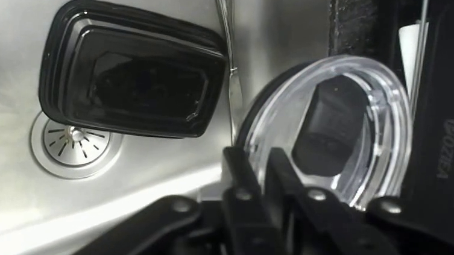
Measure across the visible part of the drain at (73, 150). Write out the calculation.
Physical span: about 10.9 cm
Opposite edges: (31, 139), (112, 161)
Apparent span = sqrt((112 - 31)^2 + (161 - 139)^2) = 84 px
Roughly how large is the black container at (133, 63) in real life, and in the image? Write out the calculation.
Physical span: about 21.4 cm
Opposite edges: (43, 55), (221, 89)
Apparent span = sqrt((221 - 43)^2 + (89 - 55)^2) = 181 px
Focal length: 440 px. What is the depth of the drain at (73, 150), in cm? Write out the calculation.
Distance = focal length * physical span / apparent span = 440 * 10.9 / 84 = 57.1 cm
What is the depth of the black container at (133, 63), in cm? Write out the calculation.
Distance = focal length * physical span / apparent span = 440 * 21.4 / 181 = 52.0 cm
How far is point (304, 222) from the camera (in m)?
0.123
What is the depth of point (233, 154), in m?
0.161
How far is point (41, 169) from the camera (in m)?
0.559
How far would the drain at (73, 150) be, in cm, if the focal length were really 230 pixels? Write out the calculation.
Distance = focal length * physical span / apparent span = 230 * 10.9 / 84 = 29.8 cm
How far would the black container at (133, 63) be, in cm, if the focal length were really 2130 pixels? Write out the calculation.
Distance = focal length * physical span / apparent span = 2130 * 21.4 / 181 = 251.8 cm
